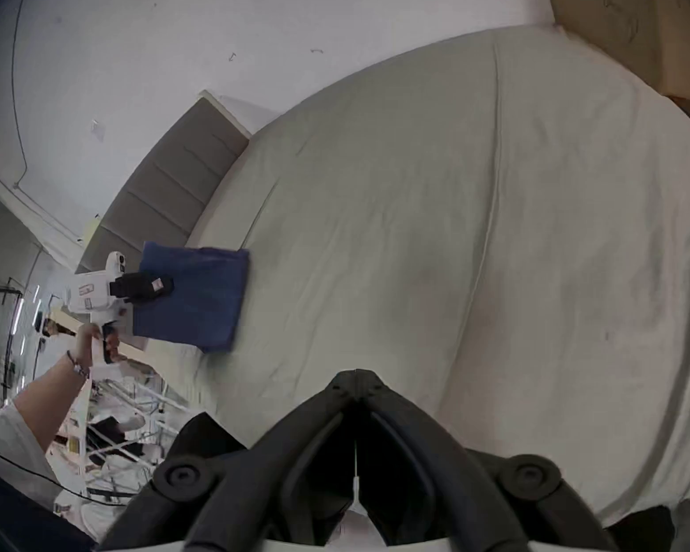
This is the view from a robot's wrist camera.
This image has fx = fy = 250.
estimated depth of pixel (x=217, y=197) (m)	0.891
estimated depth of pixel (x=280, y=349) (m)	0.322
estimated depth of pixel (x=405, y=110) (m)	0.435
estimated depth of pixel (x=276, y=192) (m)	0.559
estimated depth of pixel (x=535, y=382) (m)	0.154
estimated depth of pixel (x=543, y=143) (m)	0.232
